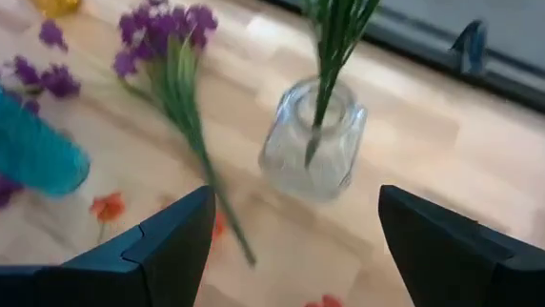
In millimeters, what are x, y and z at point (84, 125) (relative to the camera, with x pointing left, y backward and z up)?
(206, -339, 31)

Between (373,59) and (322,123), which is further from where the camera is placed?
(373,59)

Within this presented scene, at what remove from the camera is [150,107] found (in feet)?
1.136

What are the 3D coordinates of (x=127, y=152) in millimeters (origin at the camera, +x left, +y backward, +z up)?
(151, -323, 2)

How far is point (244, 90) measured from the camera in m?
0.353

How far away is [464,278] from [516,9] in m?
0.471

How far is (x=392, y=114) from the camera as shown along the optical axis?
33.4 cm

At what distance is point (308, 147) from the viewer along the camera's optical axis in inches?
8.09

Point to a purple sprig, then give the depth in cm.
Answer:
[168, 46], 34.2 cm

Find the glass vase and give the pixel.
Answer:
(312, 152)

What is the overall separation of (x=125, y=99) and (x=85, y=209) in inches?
5.00

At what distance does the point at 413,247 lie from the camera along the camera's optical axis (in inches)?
3.39

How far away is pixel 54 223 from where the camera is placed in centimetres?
29.3

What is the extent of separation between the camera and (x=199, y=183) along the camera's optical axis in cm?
30.6

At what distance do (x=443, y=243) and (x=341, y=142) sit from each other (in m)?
0.133

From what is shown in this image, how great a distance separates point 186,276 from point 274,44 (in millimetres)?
346

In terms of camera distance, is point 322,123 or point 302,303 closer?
point 322,123

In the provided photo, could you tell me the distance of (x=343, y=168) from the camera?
211 mm

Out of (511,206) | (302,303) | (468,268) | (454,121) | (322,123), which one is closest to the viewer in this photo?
(468,268)
